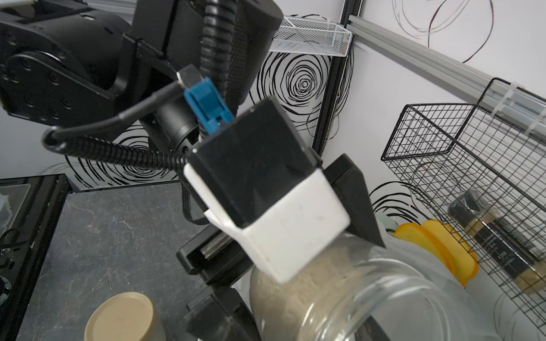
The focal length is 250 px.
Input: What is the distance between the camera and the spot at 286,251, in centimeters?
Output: approximately 7.1 cm
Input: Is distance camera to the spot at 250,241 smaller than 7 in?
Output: yes
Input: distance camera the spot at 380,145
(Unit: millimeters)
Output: approximately 630 mm
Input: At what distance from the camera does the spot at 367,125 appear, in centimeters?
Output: approximately 67.0 cm
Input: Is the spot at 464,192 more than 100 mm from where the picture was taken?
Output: yes
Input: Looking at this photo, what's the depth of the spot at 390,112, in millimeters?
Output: approximately 591 mm
